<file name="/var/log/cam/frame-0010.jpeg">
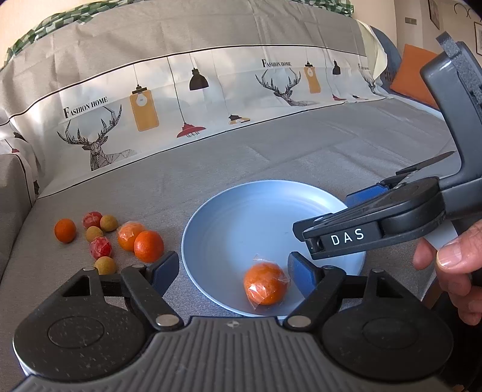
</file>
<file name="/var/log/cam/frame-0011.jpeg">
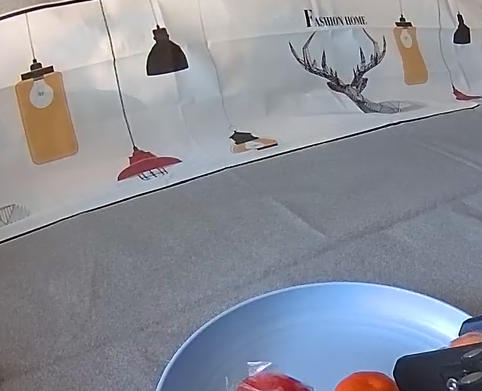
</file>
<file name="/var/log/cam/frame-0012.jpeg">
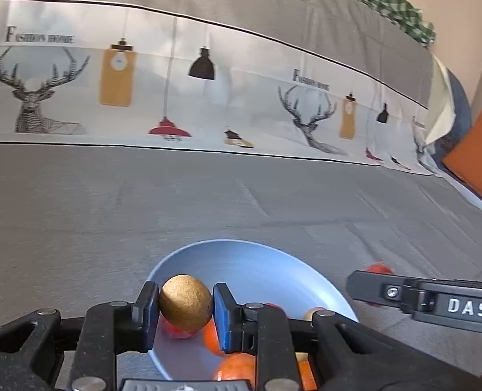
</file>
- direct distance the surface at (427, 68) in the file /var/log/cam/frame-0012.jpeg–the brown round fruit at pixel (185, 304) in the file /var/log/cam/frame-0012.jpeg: 131.8 centimeters
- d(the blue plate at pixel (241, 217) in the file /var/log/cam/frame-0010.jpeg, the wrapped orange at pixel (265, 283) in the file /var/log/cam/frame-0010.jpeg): 12.7 centimeters
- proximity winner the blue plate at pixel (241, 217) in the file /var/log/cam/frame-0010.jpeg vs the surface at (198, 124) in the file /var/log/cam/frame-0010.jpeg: The blue plate at pixel (241, 217) in the file /var/log/cam/frame-0010.jpeg
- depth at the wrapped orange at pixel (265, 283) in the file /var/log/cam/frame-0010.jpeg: 17.7 centimeters
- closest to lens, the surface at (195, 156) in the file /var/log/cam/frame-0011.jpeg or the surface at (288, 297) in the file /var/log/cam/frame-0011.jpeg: The surface at (288, 297) in the file /var/log/cam/frame-0011.jpeg
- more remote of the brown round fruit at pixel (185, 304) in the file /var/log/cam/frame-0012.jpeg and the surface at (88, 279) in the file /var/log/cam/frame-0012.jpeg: The surface at (88, 279) in the file /var/log/cam/frame-0012.jpeg
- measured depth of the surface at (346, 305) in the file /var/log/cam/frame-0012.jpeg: 30.1 centimeters
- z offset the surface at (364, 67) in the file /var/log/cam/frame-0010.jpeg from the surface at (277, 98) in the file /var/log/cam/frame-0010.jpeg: 16.9 centimeters
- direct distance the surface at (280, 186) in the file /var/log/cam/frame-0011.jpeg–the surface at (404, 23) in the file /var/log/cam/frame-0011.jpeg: 50.0 centimeters
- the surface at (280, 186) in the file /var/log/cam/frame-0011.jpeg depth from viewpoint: 51.9 centimeters
